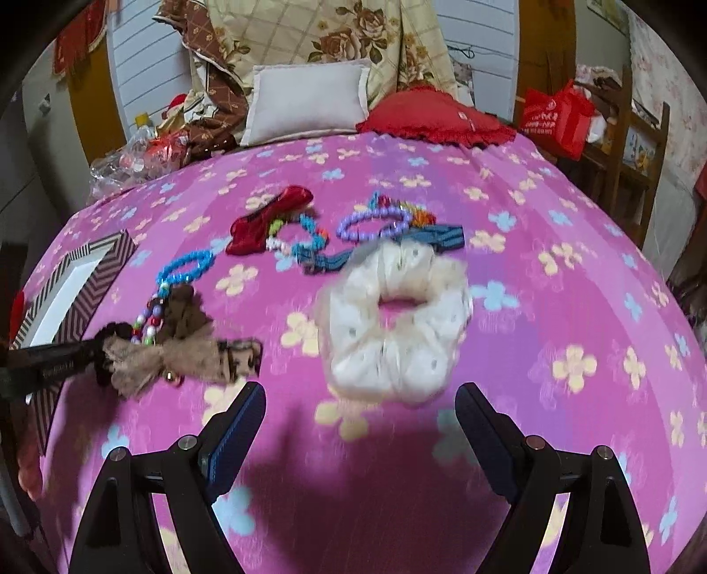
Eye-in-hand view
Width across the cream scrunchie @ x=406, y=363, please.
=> about 9 cm
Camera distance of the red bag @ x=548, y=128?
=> about 64 cm
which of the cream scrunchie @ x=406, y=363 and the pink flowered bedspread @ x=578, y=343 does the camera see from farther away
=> the pink flowered bedspread
